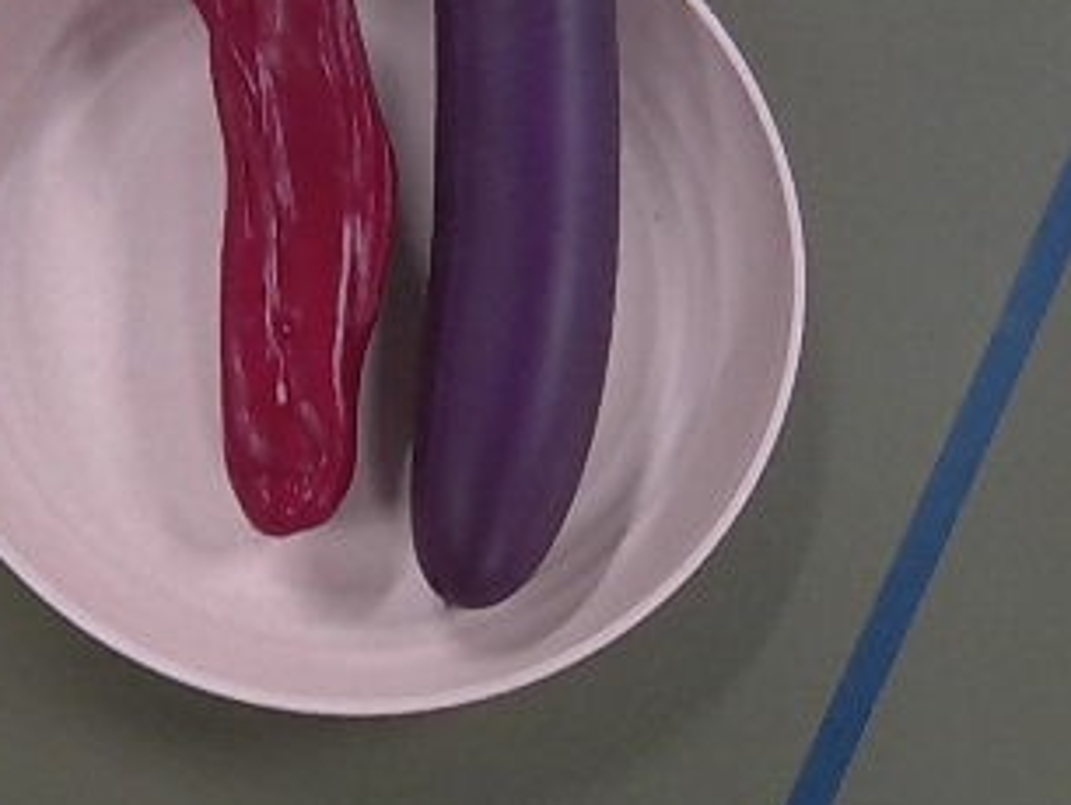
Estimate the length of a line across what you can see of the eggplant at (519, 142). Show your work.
True size ~ 3.8 cm
Edge pixels: (436, 142), (618, 144)
Size in pixels = sqrt((618 - 436)**2 + (144 - 142)**2) = 182 px
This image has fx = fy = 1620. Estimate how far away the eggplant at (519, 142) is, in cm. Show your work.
Distance = focal length * true size / size in pixels = 1620 * 3.8 / 182 = 33.8 cm
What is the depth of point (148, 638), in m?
0.337
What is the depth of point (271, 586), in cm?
36.1
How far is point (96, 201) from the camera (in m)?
0.366
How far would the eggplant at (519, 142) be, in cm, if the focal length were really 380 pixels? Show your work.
Distance = focal length * true size / size in pixels = 380 * 3.8 / 182 = 7.9 cm
